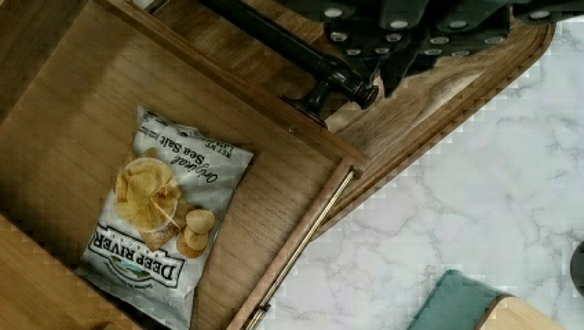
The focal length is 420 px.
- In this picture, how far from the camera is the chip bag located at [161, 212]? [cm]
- Close to 38.5 cm.
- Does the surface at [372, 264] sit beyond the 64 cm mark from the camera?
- No.
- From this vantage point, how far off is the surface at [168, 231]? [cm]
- 38.5 cm.
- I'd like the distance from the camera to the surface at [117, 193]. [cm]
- 40.1 cm, roughly.
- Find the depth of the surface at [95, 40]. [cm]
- It's about 45.6 cm away.
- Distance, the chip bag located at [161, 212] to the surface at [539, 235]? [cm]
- My estimate is 36.8 cm.
